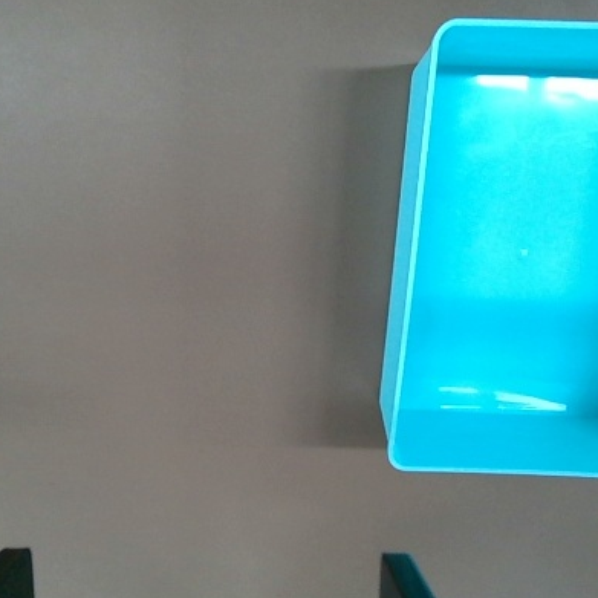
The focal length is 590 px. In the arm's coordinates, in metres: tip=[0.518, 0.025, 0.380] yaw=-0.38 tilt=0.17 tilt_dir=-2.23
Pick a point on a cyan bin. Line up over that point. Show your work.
Cyan bin: pixel (401, 349)
Spot straight below the gripper: (254, 300)
Error right in the image: about 0.112 m
Error up in the image: about -0.019 m
Image right, in the arm's axes = (cos(yaw), sin(yaw)) = (cos(-0.38), sin(-0.38)) = (0.929, -0.371)
Image up, in the arm's axes = (-sin(yaw), cos(yaw)) = (0.371, 0.929)
Move = error right * image right + error up * image up = 0.112 * (0.929, -0.371) + (-0.019) * (0.371, 0.929) = (0.097, -0.059) m
Target = tip + move = (0.518, 0.025) + (0.097, -0.059) = (0.615, -0.034) m
Length of the move = sqrt(0.097^2 + (-0.059)^2) = 0.114 m
Lined up to begin with (within 0.02 m)? 0.114 >= 0.02, so no
